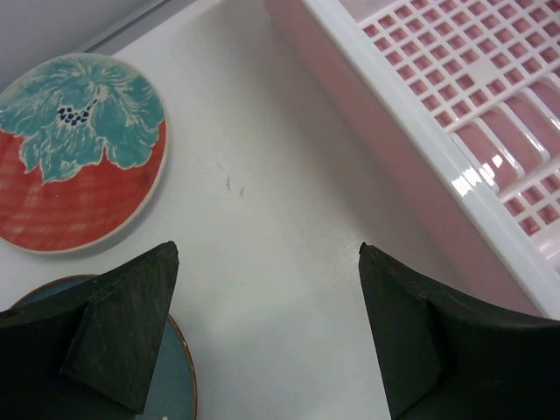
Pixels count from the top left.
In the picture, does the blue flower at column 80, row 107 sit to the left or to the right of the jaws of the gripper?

Left.

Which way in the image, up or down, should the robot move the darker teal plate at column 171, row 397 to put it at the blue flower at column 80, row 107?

Up.

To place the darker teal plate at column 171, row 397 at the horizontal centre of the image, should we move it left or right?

Right.

